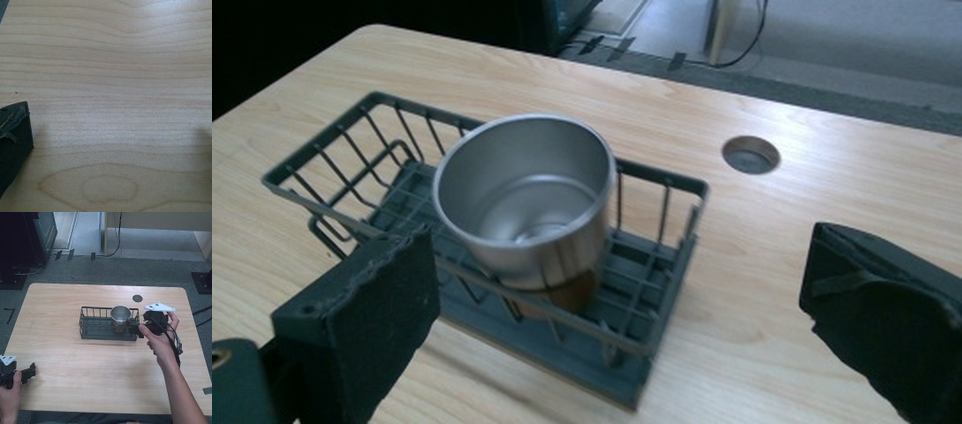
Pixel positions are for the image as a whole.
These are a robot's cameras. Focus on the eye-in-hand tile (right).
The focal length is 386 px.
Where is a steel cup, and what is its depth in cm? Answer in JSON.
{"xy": [524, 202], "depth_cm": 22.4}
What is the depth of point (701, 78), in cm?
147.1
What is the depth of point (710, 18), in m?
1.515
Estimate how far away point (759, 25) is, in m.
1.606
